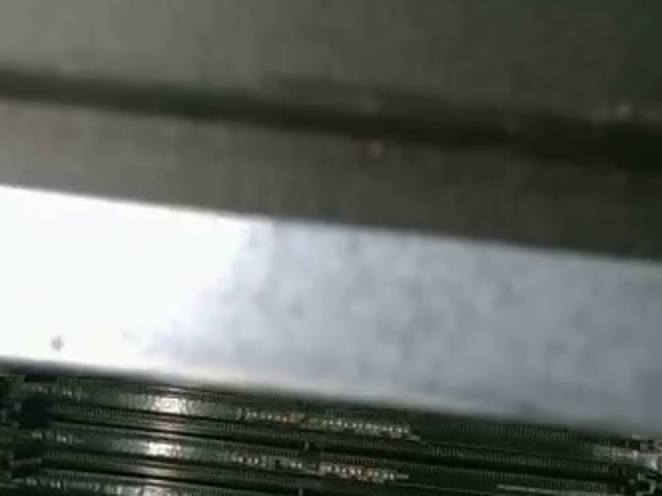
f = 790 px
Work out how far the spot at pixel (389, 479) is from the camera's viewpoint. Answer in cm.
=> About 17.1 cm.
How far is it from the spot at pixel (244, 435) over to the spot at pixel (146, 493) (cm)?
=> 2.5 cm
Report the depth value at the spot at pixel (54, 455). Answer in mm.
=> Depth: 175 mm.
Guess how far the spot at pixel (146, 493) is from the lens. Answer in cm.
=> It's roughly 17.4 cm from the lens.
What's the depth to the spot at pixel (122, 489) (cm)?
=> Depth: 17.5 cm.
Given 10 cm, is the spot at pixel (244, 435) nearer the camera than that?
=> No.
